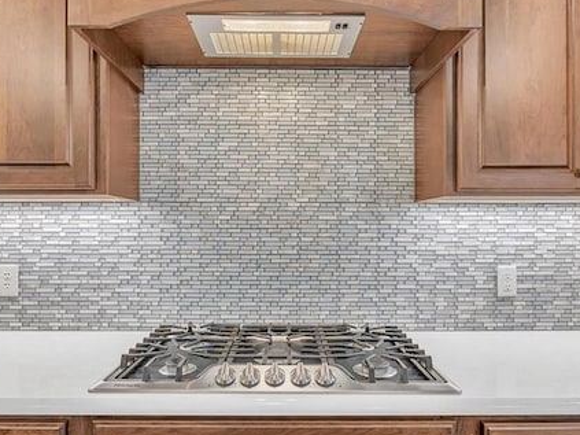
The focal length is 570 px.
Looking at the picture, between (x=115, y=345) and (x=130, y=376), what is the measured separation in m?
0.42

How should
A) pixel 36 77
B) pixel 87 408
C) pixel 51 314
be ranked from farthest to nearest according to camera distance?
pixel 51 314
pixel 36 77
pixel 87 408

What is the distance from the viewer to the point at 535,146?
1442 mm

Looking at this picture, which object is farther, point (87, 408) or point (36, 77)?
point (36, 77)

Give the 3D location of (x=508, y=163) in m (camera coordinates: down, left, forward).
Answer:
(-0.13, -0.55, 1.44)

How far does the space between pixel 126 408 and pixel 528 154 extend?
44.0 inches

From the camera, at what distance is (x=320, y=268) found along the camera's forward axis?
181 cm

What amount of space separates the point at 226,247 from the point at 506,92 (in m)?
0.92

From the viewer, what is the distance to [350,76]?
1.82 metres

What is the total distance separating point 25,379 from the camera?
4.12 ft

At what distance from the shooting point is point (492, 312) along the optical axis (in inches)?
71.1

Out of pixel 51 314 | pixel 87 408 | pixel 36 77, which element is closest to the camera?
pixel 87 408

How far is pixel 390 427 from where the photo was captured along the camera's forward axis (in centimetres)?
114

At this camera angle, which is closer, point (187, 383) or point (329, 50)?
point (187, 383)

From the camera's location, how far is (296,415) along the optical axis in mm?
1131

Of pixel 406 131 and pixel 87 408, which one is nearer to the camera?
pixel 87 408

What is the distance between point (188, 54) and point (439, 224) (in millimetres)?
931

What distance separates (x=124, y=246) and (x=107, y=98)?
518mm

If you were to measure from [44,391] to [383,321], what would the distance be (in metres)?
1.03

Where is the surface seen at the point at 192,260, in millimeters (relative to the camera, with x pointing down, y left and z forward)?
(136, 310, 1805)

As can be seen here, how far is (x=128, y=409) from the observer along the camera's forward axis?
1125 millimetres

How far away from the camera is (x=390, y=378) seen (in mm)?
1225

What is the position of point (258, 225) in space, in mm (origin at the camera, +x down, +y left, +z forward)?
(27, 101, 1814)
